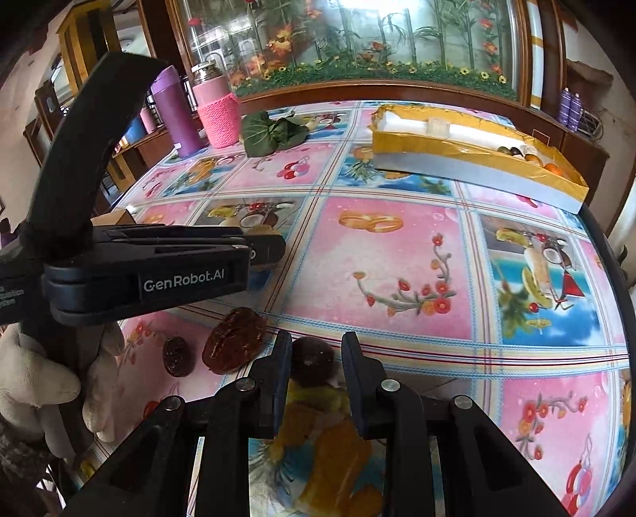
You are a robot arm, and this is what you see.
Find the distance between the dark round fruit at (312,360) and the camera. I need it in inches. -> 4.9 inches.
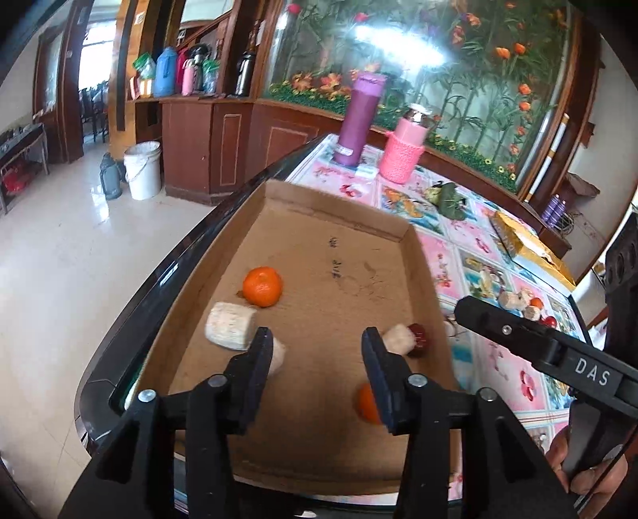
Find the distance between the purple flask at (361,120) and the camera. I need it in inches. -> 17.3 inches.
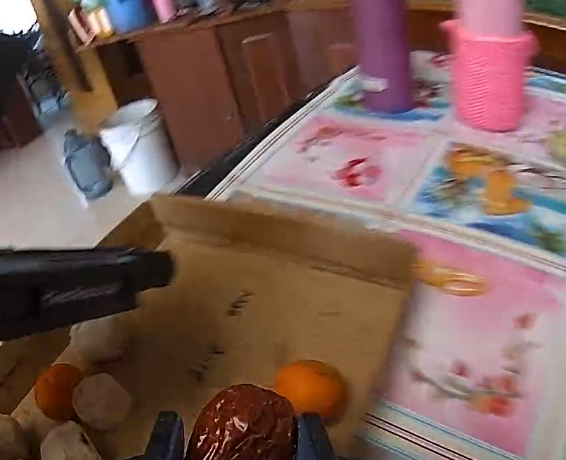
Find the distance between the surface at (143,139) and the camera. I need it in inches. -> 70.7 inches.
